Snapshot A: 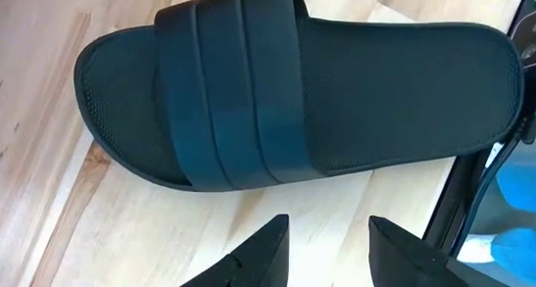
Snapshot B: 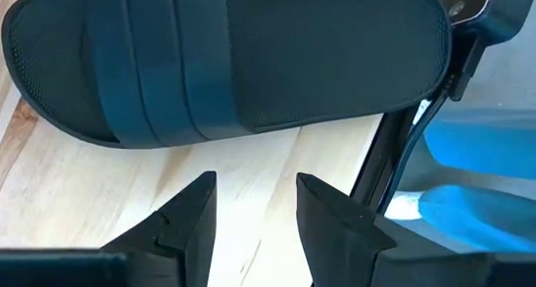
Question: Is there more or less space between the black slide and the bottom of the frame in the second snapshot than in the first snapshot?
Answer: more

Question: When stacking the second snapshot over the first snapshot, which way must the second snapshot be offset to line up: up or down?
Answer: down

